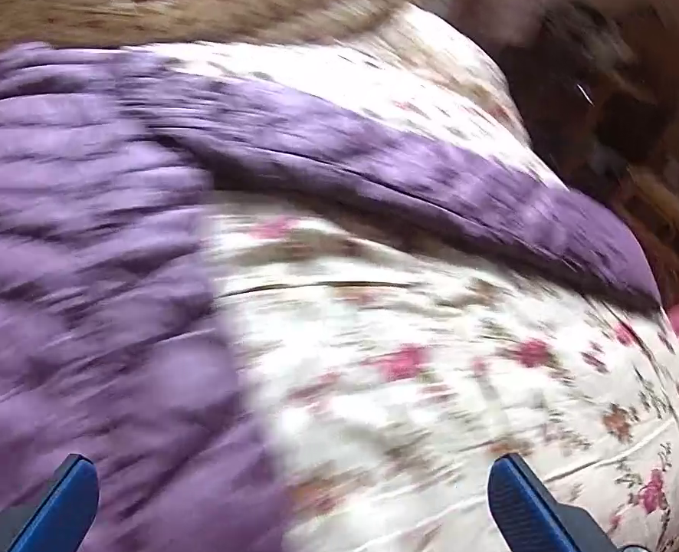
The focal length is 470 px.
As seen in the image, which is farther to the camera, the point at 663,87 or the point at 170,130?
the point at 663,87

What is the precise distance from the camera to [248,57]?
692mm

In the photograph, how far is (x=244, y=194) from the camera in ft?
1.032

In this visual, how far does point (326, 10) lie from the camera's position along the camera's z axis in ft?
3.214

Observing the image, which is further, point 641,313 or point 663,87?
point 663,87

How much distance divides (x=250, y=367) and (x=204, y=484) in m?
0.064

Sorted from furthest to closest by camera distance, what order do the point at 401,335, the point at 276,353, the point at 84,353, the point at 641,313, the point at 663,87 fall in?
the point at 663,87 → the point at 641,313 → the point at 401,335 → the point at 276,353 → the point at 84,353

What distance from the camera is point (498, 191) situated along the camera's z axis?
0.383 meters

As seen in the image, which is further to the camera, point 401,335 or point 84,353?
point 401,335

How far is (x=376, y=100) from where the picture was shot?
0.531 m

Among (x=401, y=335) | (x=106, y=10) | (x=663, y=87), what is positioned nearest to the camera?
(x=401, y=335)

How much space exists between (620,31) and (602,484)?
1.987m

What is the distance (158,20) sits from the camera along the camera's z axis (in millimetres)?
837

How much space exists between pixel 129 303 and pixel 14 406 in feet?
0.259

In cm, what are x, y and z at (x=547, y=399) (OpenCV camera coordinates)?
(12.7, 7.0, 25.9)

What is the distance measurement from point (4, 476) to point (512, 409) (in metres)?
0.252

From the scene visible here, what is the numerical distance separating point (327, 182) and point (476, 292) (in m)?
0.127

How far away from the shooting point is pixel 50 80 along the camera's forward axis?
36.6 cm

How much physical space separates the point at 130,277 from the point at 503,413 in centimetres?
21.5

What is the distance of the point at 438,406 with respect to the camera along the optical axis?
0.762 ft

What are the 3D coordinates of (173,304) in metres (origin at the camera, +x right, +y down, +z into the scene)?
(-0.082, 0.013, 0.225)

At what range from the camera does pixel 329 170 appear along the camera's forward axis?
1.094ft

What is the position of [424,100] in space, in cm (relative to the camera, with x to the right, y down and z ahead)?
(11.0, -22.3, 56.4)
